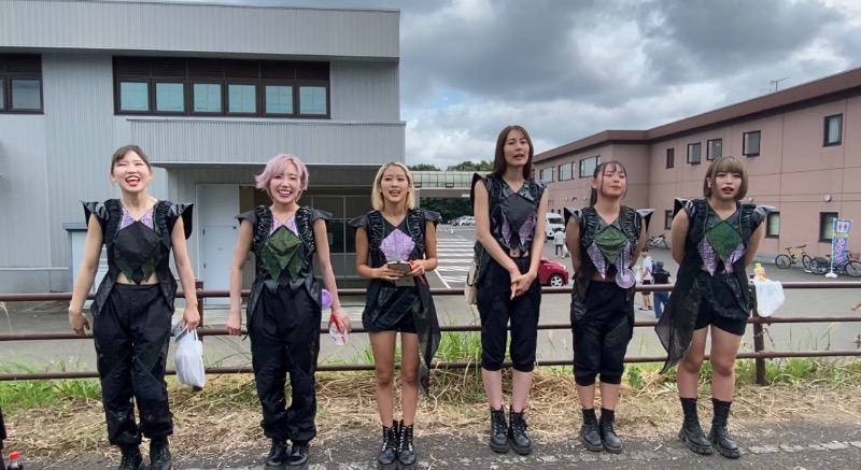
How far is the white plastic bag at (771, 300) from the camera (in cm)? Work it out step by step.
Edges: (768, 278), (768, 316)
Real span ≈ 30.9 cm
Apparent span = 316 − 278 = 38 px
Focal length ≈ 510 px
Distance = focal length × real span / apparent span = 510 × 30.9 / 38 = 414.7 cm
